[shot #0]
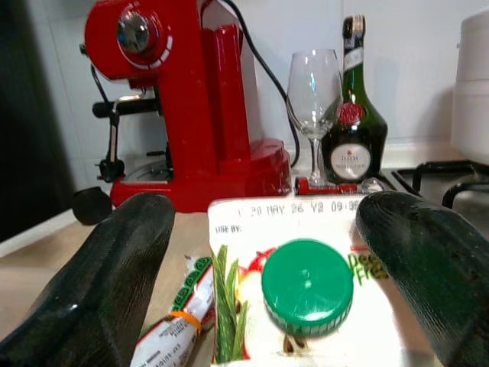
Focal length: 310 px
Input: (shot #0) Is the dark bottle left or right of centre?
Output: Right
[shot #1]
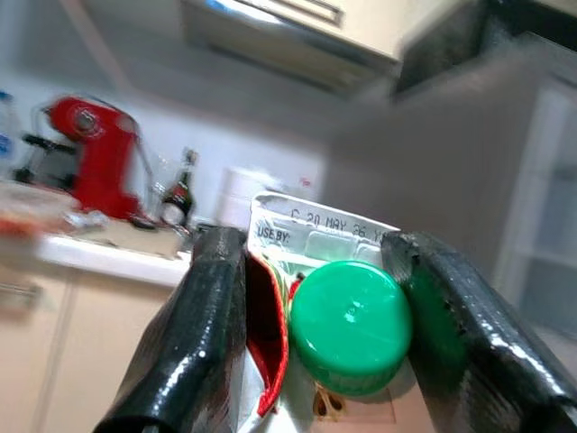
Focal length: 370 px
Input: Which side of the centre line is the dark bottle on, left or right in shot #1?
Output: Left
